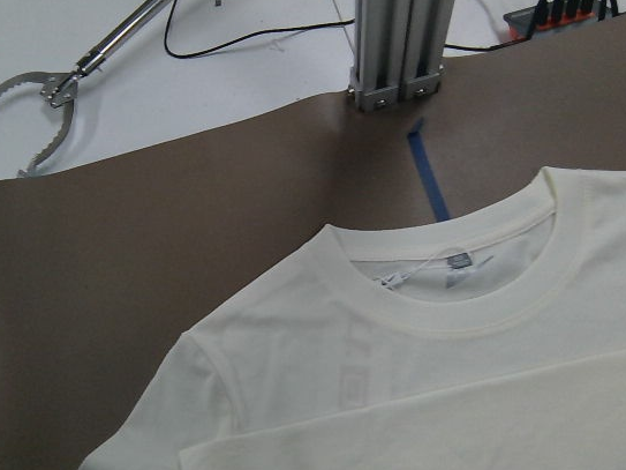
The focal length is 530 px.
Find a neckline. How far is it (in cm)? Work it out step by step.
Position in the image: (556, 193)
Edges: (338, 296), (582, 232)
Apparent size = √((582 − 338)² + (296 − 232)²) = 252 px
Physical size ≈ 17.7 cm
Distance = focal length × physical size / apparent size = 530 × 17.7 / 252 = 37.2 cm
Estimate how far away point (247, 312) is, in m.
0.39
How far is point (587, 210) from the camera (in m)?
0.38
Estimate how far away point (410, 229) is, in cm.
39.6
